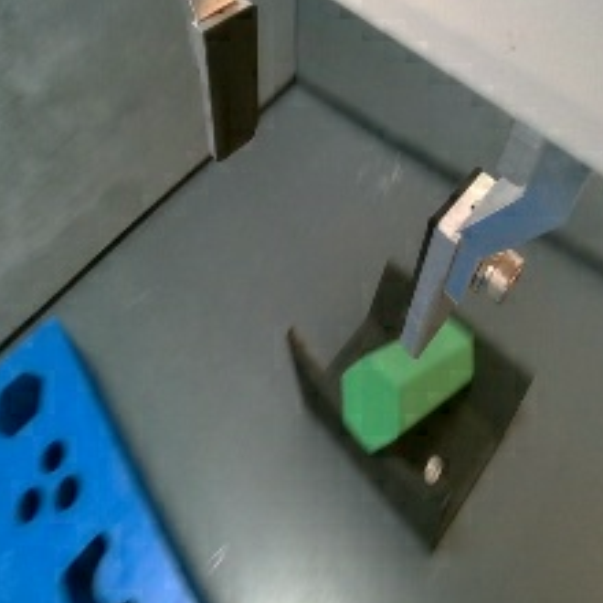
**How far does the spot at (272, 571) lie from the point of view of this shot?**
about 11.2 inches

**How far does the spot at (119, 511) lie from the point of view of this shot?**
about 10.4 inches

**How far does the spot at (533, 563) lie from the point of view of this shot?**
about 10.4 inches

**How far does the spot at (149, 272) lie from the point of view of this shot?**
about 16.9 inches

**How far does the spot at (535, 593) lie from the point of view of this shot?**
about 10.1 inches

**How far does the spot at (69, 179) lie from the point of view of this shot?**
about 16.9 inches

**What is the distance between the spot at (535, 593) and the spot at (533, 563), measured point to point?**
about 0.5 inches

**Now find how far the spot at (149, 272) is from the spot at (69, 179).**
about 4.3 inches

